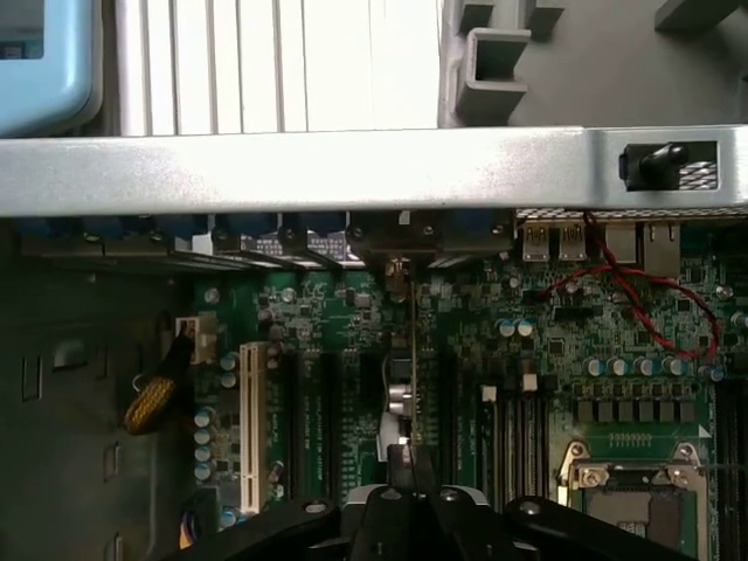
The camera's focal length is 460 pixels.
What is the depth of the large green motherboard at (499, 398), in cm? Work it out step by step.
Real size ≈ 28.3 cm
Endpoints: (195, 390), (735, 405)
Size in the image = sqrt((735 - 195)^2 + (405 - 390)^2) = 540 px
Depth = focal length * real size / size in the image = 460 * 28.3 / 540 = 24.1 cm
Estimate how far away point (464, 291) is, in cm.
24.4
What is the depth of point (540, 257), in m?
0.23
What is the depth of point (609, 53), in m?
0.25
